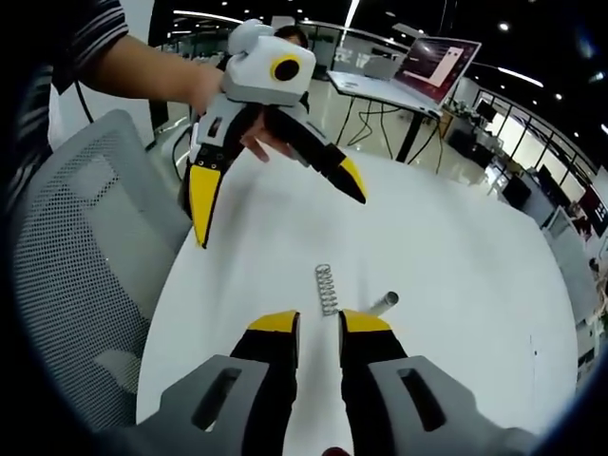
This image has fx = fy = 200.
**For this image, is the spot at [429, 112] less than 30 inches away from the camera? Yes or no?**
Yes

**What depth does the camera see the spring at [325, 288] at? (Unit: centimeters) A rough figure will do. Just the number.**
20

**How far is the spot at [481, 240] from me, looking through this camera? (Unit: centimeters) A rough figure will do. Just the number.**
30

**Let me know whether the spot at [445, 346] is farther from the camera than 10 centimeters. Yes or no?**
Yes

